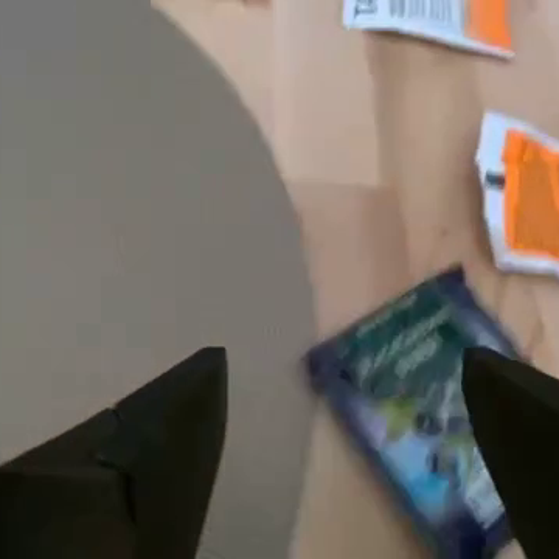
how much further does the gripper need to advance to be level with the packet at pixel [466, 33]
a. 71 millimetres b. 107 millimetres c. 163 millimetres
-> c
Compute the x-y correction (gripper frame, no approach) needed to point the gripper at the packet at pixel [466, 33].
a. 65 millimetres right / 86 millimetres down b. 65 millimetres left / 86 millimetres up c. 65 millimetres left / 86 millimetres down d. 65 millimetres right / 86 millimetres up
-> d
